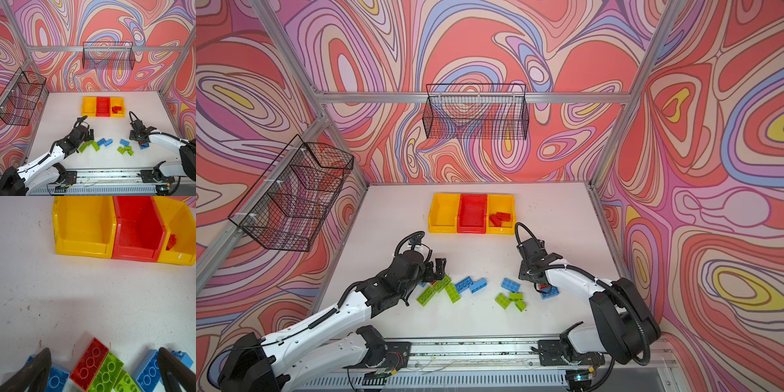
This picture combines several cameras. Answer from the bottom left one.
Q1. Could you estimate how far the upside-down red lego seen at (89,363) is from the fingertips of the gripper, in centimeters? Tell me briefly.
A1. Straight-line range from the fingertips to the upside-down red lego seen at (89,363): 10.5 centimeters.

